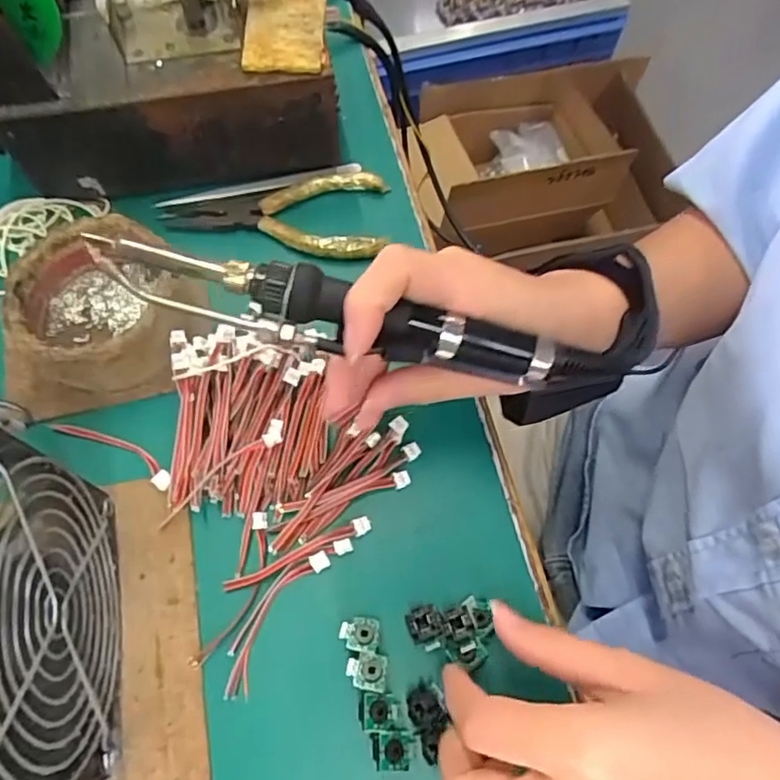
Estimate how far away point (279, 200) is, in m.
0.36
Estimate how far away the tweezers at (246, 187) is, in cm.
37.1
